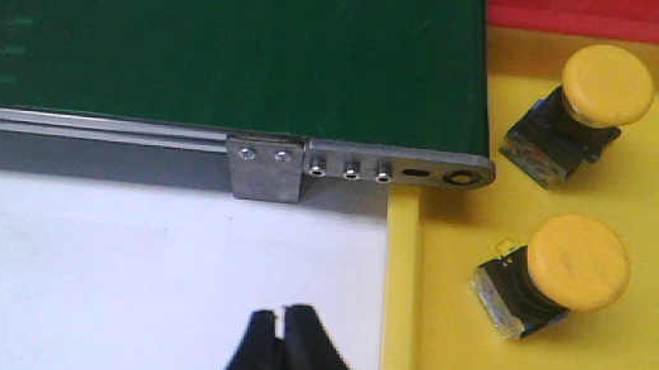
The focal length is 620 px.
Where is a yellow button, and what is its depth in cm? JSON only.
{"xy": [578, 264], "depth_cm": 23.6}
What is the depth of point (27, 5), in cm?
27.7
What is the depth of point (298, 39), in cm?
27.6
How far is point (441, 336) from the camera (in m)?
0.30
